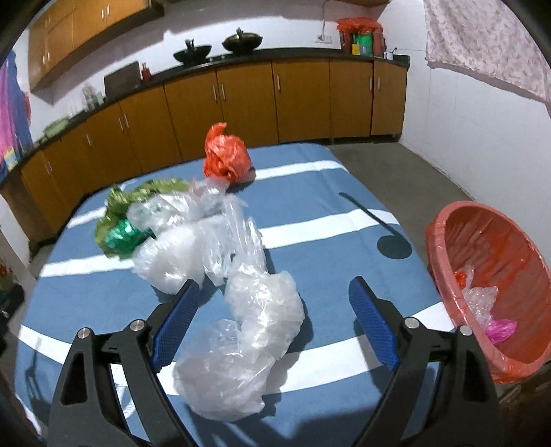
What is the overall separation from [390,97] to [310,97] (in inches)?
28.75

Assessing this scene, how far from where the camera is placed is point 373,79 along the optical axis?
49.75 inches

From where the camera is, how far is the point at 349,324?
13.8 cm

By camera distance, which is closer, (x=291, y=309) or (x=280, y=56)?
(x=291, y=309)

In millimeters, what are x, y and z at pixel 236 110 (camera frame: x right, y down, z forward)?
(-272, -801, 1336)

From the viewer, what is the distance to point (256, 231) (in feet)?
0.56

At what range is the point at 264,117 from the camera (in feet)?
4.62

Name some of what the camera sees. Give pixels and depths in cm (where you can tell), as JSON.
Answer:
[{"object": "basin", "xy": [447, 240]}, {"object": "green bags", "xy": [124, 226], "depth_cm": 20.0}, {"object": "clear plastic bag", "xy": [240, 347]}, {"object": "orange bag", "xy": [226, 154], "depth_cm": 26.5}]

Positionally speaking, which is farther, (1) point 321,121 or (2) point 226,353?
(1) point 321,121

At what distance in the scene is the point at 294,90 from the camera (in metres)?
1.30

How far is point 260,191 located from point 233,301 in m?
0.18

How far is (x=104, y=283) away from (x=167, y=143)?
150.7cm

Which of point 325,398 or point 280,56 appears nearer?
point 325,398

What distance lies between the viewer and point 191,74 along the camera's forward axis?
1091 millimetres

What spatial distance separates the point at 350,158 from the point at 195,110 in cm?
118.1

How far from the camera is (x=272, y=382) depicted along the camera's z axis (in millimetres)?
113

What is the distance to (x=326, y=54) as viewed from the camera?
112.2cm

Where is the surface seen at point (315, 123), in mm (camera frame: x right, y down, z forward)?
(310, -772, 1492)
